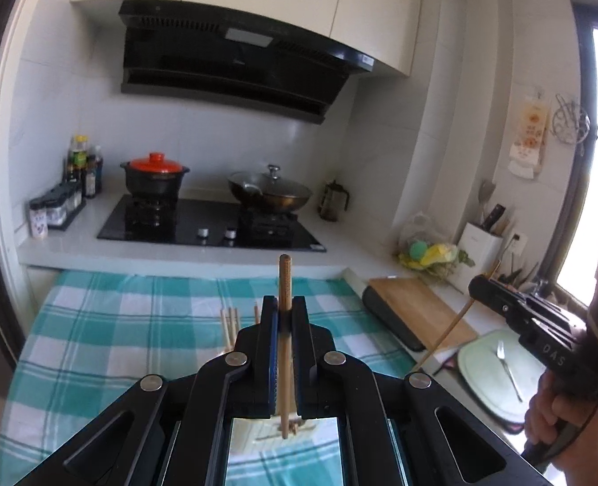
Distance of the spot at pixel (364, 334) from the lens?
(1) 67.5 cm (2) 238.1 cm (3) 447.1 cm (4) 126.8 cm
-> (1)
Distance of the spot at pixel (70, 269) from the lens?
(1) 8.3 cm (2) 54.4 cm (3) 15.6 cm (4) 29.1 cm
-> (2)
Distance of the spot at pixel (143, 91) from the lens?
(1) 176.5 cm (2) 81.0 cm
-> (2)
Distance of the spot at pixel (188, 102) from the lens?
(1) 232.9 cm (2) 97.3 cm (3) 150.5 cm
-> (2)
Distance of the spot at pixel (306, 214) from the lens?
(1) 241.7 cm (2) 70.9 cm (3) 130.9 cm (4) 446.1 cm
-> (3)
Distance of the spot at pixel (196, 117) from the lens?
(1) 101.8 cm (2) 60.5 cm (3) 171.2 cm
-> (1)
